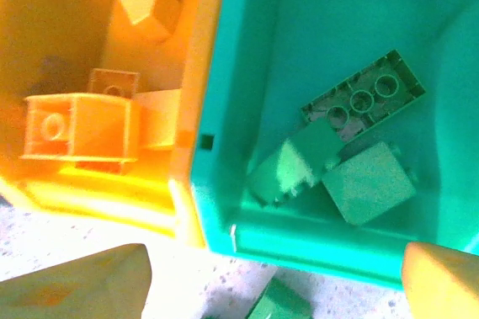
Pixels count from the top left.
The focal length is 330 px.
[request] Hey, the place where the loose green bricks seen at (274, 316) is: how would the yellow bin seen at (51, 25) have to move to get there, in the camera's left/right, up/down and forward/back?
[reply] 12.6 centimetres to the right, 15.9 centimetres down, 1.2 centimetres back
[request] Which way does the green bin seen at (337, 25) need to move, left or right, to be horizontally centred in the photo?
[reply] left
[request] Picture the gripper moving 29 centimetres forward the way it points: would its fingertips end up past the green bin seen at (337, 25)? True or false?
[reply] true
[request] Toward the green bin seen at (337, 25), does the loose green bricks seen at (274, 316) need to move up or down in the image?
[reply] up
